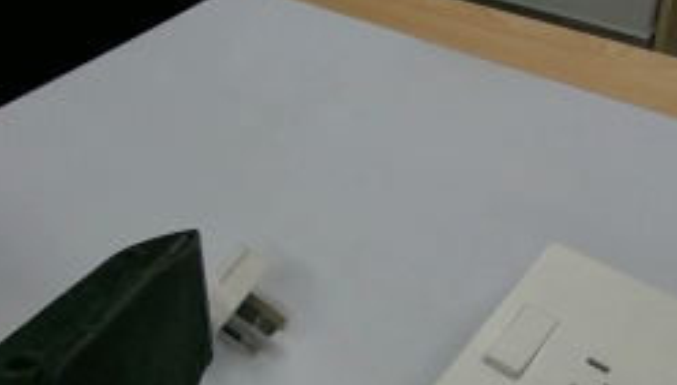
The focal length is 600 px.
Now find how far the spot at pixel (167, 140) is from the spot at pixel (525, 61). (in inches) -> 9.6 in.
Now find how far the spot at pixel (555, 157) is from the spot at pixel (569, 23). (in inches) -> 50.2 in.
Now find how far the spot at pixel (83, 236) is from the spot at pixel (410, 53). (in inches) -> 9.0 in.
